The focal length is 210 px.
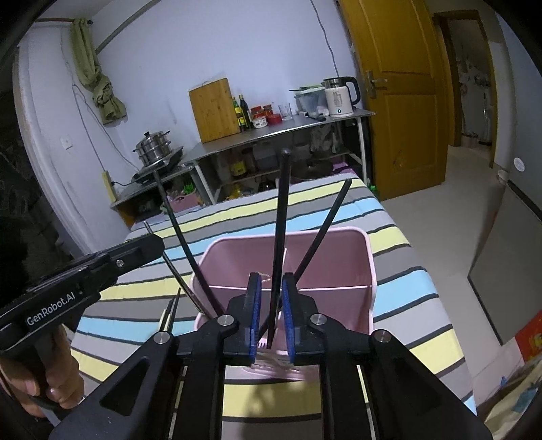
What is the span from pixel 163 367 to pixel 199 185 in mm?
1258

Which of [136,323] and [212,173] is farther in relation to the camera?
[212,173]

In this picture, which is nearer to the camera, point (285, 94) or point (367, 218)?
point (367, 218)

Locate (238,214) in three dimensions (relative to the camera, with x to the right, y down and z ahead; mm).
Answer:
(-74, -32, 508)

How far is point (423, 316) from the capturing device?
19.0cm

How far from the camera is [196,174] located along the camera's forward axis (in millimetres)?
1177

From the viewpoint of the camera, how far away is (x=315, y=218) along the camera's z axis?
1.359 feet

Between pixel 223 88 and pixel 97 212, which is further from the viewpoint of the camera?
pixel 223 88

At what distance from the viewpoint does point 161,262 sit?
0.444m

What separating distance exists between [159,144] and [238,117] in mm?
584

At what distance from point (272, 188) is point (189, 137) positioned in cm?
77.6

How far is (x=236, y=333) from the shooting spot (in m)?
0.074

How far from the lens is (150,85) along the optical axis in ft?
3.760

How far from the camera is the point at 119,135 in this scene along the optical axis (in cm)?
130.5

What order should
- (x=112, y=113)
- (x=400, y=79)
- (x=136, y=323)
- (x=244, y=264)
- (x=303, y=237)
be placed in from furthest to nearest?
(x=112, y=113), (x=400, y=79), (x=136, y=323), (x=244, y=264), (x=303, y=237)

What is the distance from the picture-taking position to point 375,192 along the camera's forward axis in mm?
1329

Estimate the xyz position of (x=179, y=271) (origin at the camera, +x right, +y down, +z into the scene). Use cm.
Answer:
(-18.8, 9.2, 40.1)

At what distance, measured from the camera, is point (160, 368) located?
0.051 metres

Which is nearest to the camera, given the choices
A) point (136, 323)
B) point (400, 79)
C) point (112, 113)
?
point (136, 323)

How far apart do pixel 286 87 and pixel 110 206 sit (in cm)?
153.2

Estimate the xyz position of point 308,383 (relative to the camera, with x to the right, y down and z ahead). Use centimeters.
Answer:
(4.4, 17.7, 18.5)

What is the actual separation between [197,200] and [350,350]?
51.62 inches

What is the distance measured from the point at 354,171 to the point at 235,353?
4.591 feet
